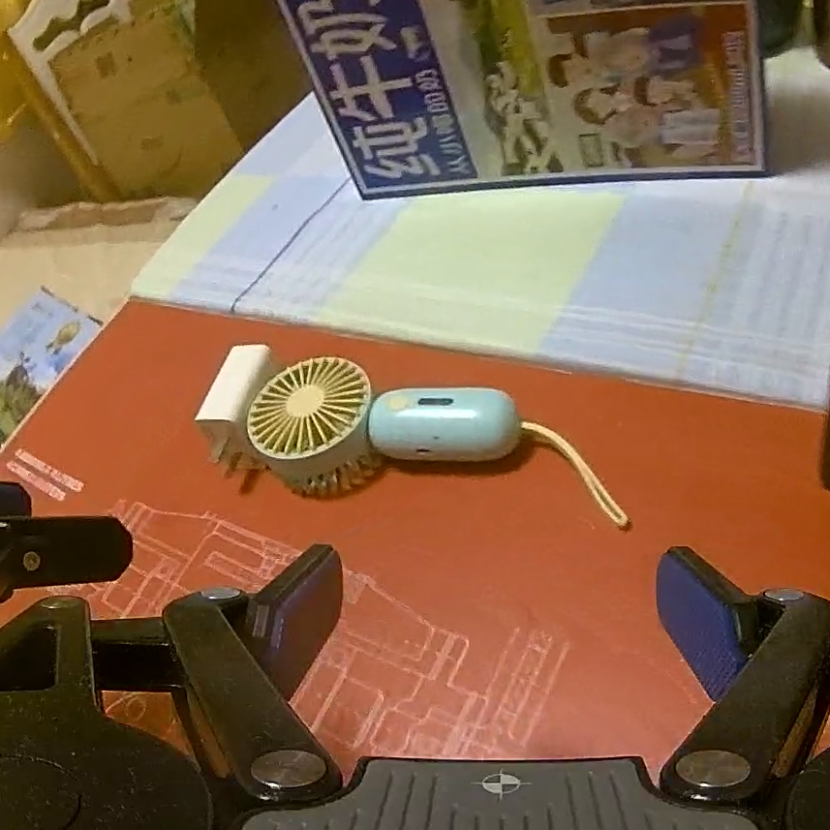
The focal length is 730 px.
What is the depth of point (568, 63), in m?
0.380
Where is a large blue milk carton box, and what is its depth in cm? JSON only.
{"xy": [532, 8], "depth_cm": 35.6}
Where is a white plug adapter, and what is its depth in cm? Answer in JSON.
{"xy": [231, 402], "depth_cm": 33.7}
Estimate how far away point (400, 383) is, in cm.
37.3
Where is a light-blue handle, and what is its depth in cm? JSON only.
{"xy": [442, 424], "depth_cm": 31.2}
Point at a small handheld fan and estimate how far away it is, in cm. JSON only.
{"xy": [309, 426], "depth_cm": 32.2}
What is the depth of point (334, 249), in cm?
46.5
